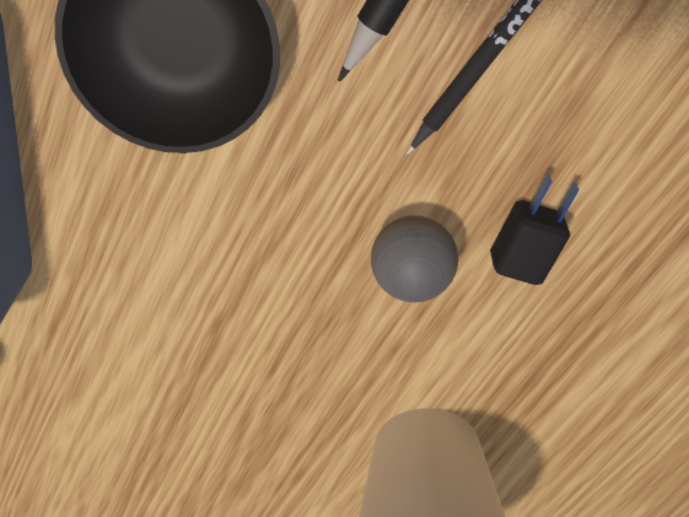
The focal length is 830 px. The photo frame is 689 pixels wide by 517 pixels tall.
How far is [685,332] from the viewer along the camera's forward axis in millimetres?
427

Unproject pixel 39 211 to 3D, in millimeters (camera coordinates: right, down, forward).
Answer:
(-148, -23, 400)

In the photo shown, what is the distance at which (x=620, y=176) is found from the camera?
37.9 centimetres

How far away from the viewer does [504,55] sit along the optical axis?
1.145 ft

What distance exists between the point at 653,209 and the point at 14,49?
0.293 meters

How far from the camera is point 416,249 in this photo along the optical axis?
14.32 inches

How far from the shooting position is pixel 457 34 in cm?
34.5

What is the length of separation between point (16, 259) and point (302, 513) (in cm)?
24.0

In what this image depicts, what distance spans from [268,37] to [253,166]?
2.86 inches

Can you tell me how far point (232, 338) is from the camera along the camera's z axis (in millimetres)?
440

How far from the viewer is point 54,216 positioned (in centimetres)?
40.1

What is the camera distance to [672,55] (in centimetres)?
34.7

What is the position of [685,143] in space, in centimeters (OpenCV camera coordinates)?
(14.8, -5.0, 36.9)
